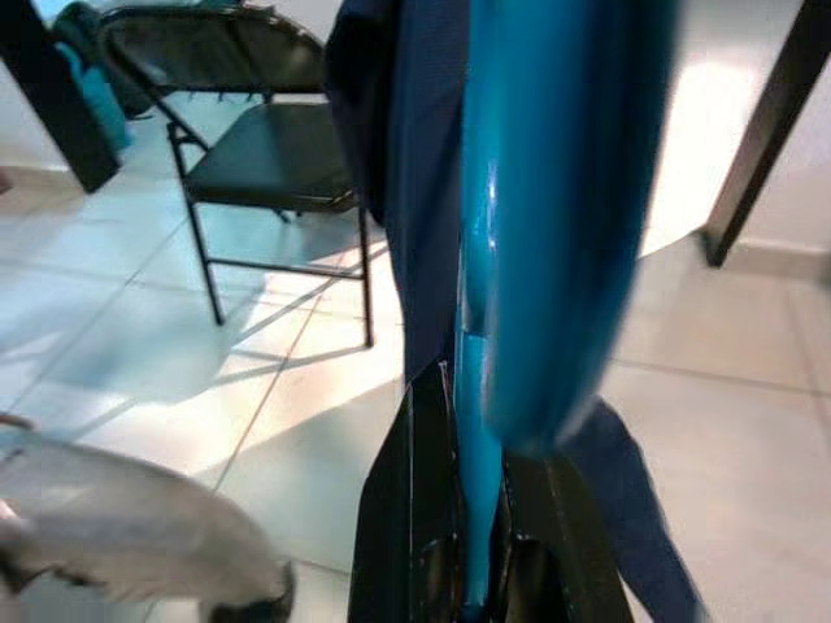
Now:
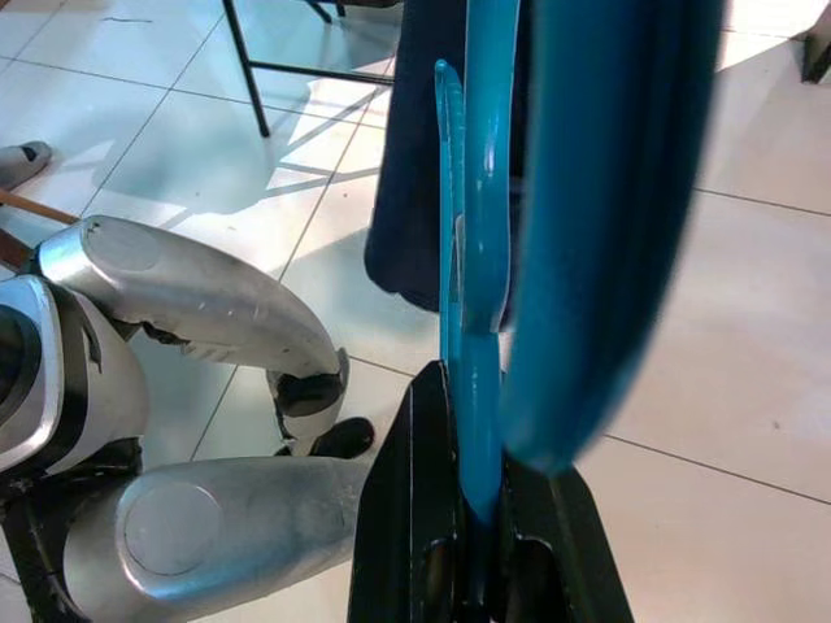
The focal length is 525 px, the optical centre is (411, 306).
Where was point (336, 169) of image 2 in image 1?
[290, 354]
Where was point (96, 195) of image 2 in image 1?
[32, 389]
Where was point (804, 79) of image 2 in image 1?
[709, 265]
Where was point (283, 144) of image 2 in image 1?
[237, 332]
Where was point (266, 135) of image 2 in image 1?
[220, 324]
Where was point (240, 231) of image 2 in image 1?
[183, 423]
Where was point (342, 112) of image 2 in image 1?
[296, 300]
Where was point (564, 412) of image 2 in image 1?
on the gripper
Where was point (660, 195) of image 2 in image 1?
on the gripper
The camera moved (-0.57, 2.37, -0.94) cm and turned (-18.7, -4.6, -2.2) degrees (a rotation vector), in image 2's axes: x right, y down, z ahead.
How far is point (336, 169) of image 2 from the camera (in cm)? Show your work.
Match in image 1: (290, 354)
Lens distortion: small
Corrected for the turn = (290, 354) rotated by (18.7, 4.6, 2.2) degrees = (333, 177)
Parallax in y = 177 - 169 = 8 px, too small to triangulate
Depth ~ 121.8 cm
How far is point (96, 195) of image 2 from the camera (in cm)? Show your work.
Match in image 1: (32, 389)
Lens distortion: small
Corrected for the turn = (32, 389) rotated by (18.7, 4.6, 2.2) degrees = (91, 203)
Parallax in y = 203 - 195 = 8 px, too small to triangulate
Depth ~ 126.2 cm
